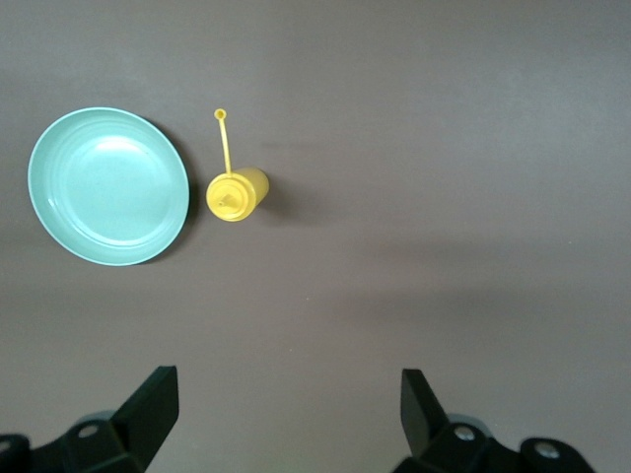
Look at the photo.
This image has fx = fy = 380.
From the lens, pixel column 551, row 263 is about 54.0 cm away.
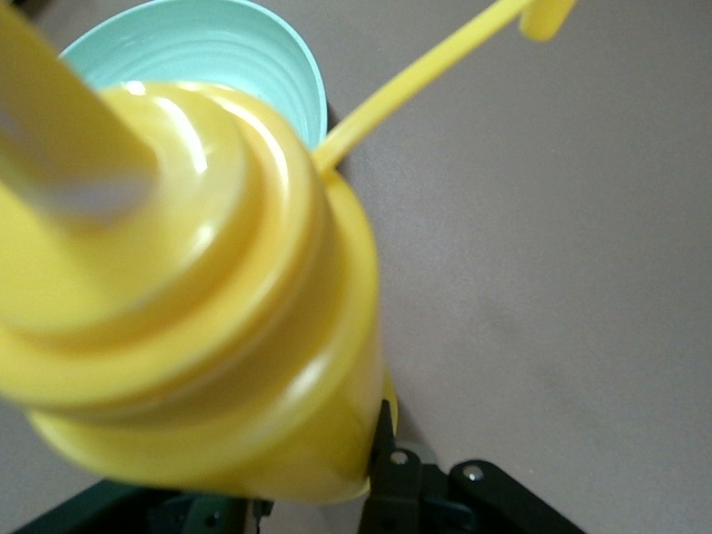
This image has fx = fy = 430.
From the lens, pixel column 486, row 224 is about 20.2 cm away.
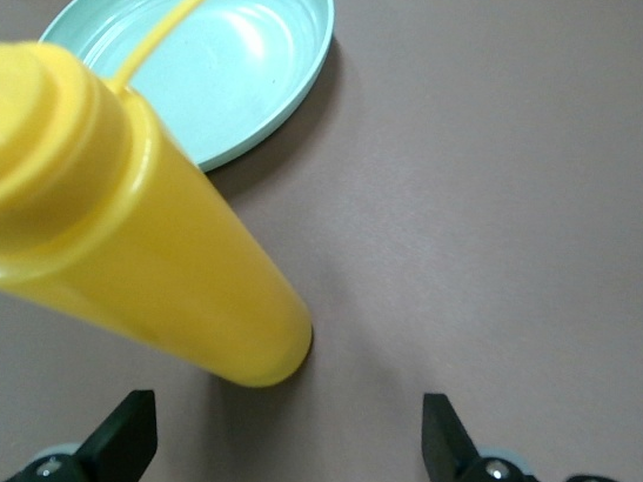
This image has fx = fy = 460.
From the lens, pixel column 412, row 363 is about 18.9 cm away.
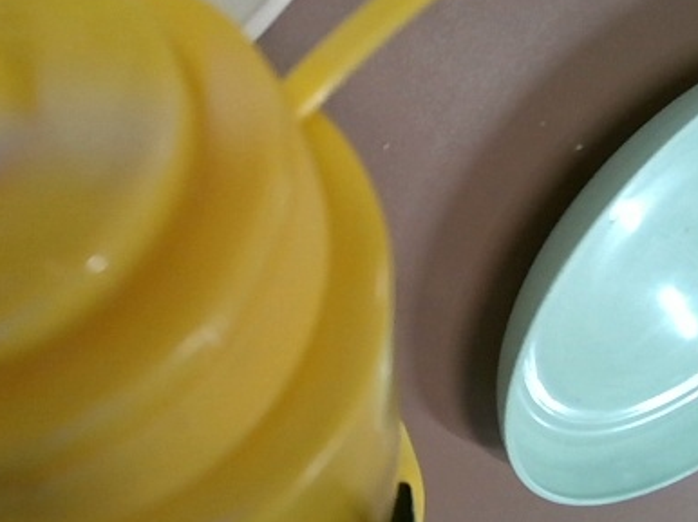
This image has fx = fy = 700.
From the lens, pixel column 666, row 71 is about 20.4 cm away.
